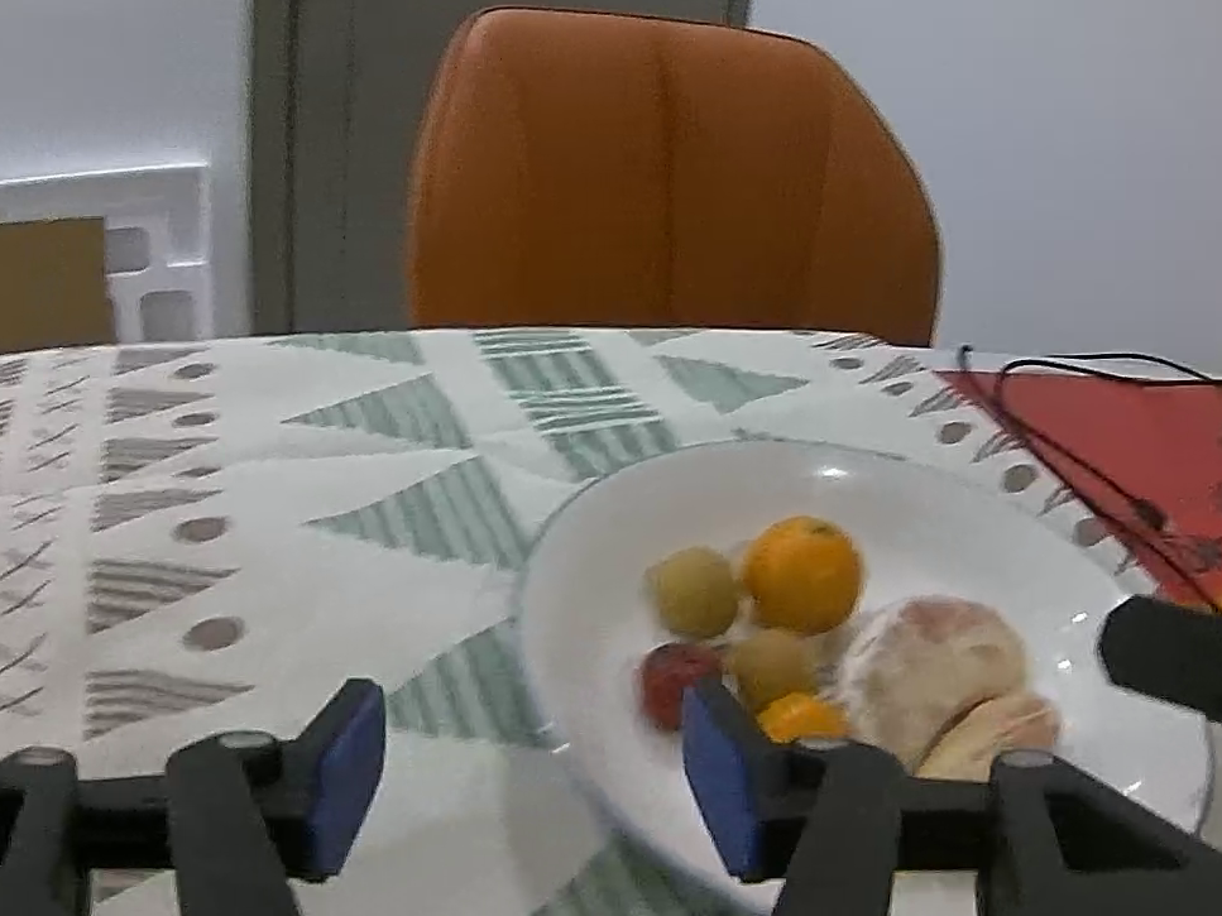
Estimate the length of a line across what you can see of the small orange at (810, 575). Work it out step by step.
Actual span ~ 3.7 cm
Edge pixels: (745, 561), (861, 587)
Apparent span = sqrt((861 - 745)**2 + (587 - 561)**2) = 119 px
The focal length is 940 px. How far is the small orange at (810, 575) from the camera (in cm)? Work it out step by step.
Distance = focal length * actual span / apparent span = 940 * 3.7 / 119 = 29.2 cm
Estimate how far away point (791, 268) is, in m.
0.770
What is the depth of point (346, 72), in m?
1.453
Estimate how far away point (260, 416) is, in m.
0.379
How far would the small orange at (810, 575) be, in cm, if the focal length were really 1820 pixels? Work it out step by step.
Distance = focal length * actual span / apparent span = 1820 * 3.7 / 119 = 56.6 cm
